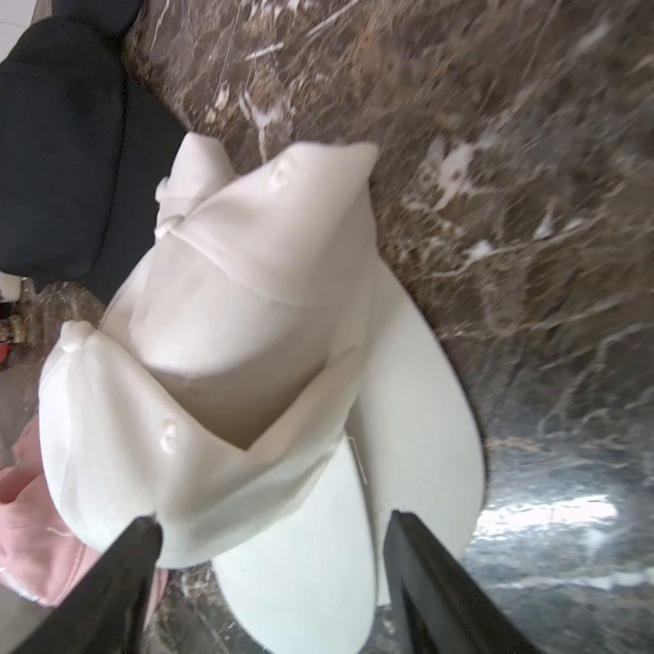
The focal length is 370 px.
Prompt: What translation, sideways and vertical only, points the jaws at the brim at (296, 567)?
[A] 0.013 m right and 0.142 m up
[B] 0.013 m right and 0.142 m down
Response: [B] 0.013 m right and 0.142 m down

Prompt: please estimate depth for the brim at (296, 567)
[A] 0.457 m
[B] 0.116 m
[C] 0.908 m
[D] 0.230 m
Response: [D] 0.230 m

